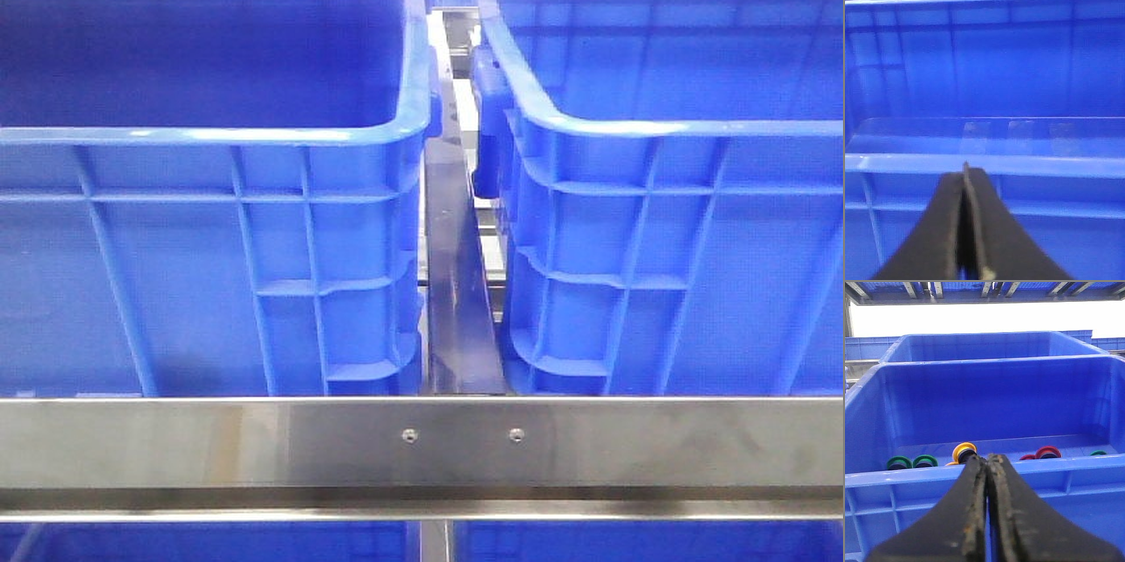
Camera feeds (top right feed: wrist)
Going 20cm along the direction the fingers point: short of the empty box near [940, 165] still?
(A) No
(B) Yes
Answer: (A) No
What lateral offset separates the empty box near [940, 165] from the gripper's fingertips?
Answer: 1.1cm left
